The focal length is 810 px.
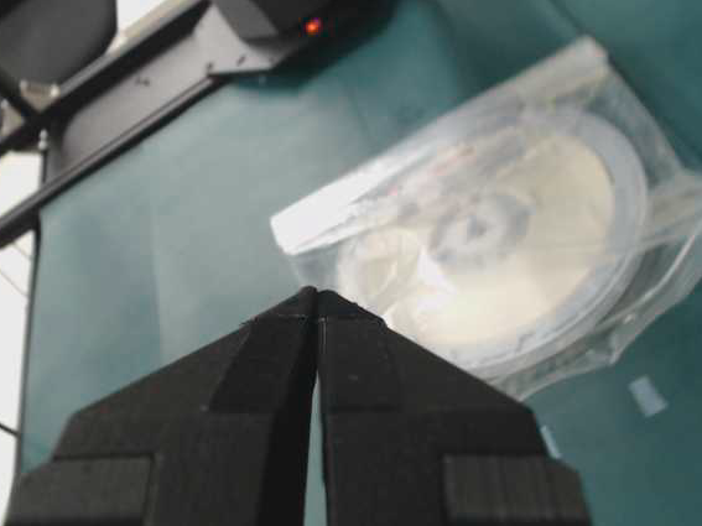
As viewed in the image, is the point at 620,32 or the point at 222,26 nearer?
the point at 620,32

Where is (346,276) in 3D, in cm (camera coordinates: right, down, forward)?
(-0.3, 0.8, 48.2)

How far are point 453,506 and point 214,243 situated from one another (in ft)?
1.68

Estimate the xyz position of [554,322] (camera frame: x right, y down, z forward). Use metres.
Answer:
(0.097, 0.028, 0.386)

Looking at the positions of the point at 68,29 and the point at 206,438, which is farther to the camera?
the point at 68,29

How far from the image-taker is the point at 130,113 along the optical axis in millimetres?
774

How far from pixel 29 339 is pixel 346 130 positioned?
30.2cm

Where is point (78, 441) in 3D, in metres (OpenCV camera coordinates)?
(-0.029, 0.019, 0.083)

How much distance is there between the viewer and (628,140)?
0.43m

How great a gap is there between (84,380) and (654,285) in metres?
0.39

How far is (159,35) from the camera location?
2.679ft

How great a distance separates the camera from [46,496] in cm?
7.9

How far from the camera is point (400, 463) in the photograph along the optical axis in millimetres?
77

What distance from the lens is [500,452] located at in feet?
0.25

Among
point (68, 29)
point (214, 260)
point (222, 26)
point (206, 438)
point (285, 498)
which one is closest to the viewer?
point (206, 438)

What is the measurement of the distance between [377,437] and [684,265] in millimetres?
325

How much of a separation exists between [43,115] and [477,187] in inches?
22.03

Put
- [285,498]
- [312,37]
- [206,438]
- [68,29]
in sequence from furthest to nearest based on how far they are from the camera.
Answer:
[68,29], [312,37], [285,498], [206,438]

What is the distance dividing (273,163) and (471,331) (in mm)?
242

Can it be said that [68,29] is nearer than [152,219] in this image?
No

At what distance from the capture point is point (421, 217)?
0.48m

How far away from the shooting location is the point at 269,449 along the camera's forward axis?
0.10 metres

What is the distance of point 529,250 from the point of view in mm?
419
